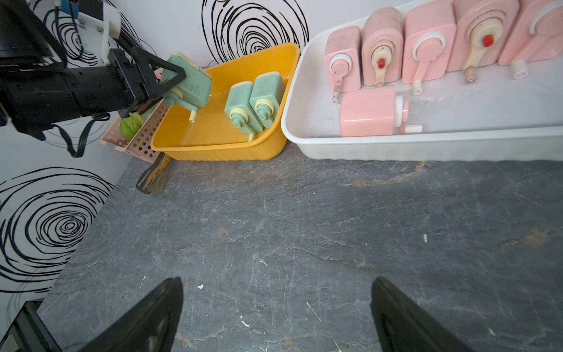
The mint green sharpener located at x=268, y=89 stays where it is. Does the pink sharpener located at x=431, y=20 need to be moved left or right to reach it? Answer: left
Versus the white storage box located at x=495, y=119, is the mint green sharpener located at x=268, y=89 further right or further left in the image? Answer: left
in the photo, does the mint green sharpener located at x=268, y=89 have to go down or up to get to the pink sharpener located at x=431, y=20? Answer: up
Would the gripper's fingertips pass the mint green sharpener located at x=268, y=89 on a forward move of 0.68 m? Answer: Yes.
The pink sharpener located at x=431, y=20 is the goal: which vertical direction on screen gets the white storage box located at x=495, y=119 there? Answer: up
